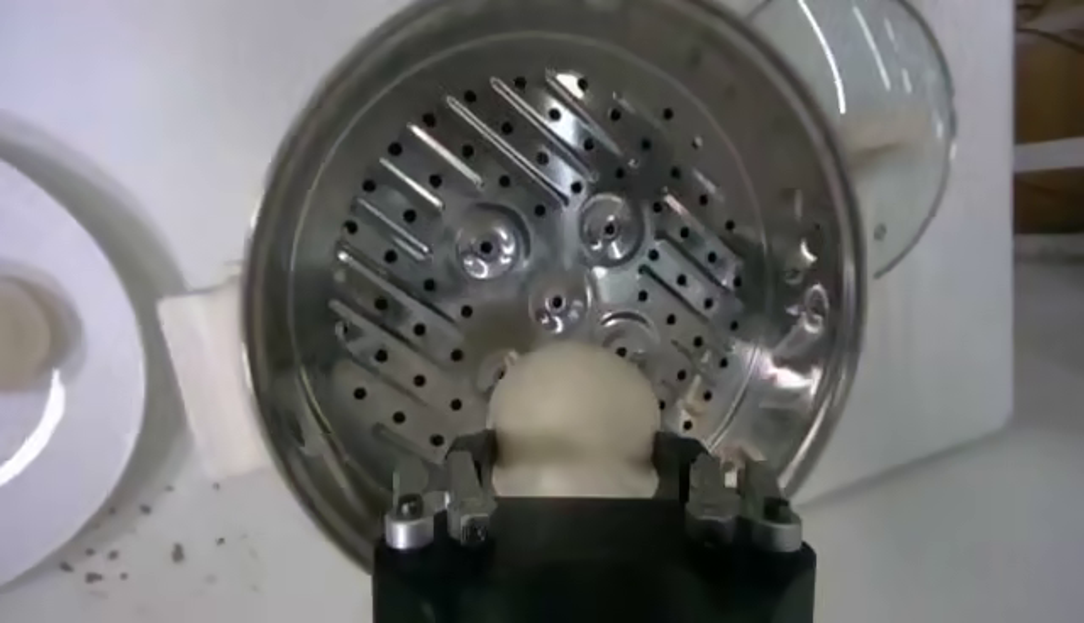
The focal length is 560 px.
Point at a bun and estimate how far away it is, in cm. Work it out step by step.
Position in the image: (571, 420)
Edge pixels: (488, 419), (659, 419)
Apparent size = 659 - 488 = 171 px
Physical size ≈ 7.3 cm
Depth = focal length × physical size / apparent size = 560 × 7.3 / 171 = 23.9 cm
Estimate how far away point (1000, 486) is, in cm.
55.6
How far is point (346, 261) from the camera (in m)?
0.281
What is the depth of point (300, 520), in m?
0.439
